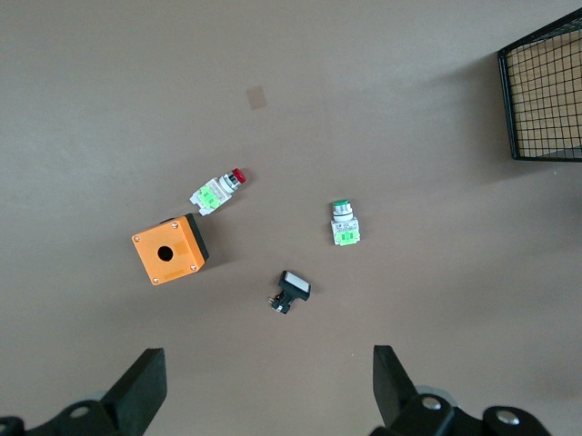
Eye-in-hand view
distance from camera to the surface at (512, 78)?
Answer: Close to 0.484 m.
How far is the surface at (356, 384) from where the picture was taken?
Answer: Looks like 0.592 m.
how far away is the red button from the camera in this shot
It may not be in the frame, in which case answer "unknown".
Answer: 0.500 m or so.
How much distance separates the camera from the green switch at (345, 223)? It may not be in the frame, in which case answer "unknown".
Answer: That's 0.510 m.
